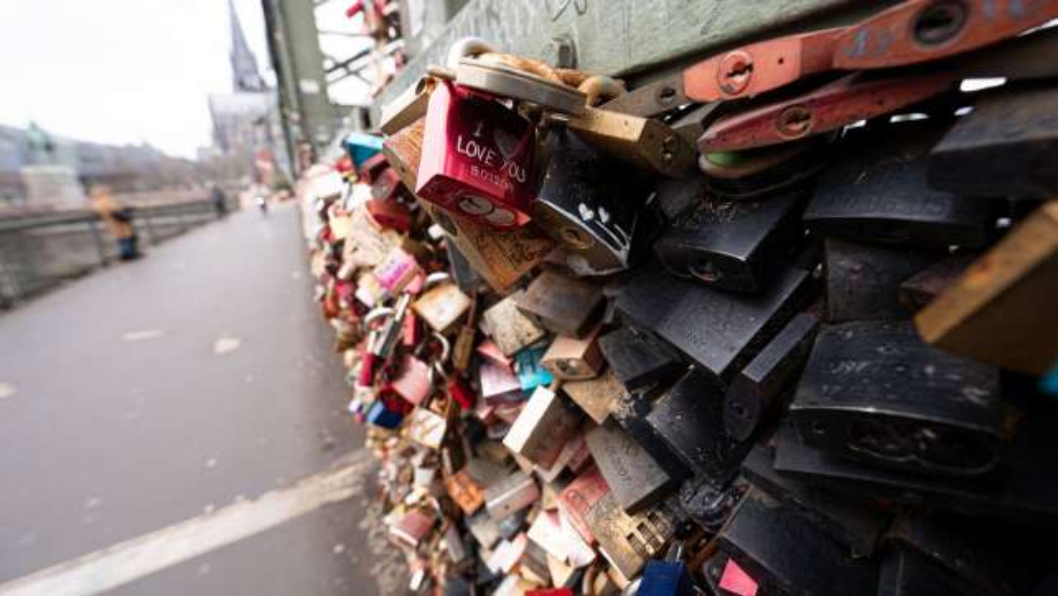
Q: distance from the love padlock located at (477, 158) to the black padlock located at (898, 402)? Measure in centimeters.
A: about 12.1 centimeters
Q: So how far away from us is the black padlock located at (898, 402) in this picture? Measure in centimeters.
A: about 11.1 centimeters
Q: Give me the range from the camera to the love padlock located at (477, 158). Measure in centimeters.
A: about 15.4 centimeters
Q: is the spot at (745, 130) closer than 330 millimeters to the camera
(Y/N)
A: Y
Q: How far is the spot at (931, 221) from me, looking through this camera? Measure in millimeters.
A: about 116 millimeters
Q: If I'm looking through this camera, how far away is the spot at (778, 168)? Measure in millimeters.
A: about 147 millimeters
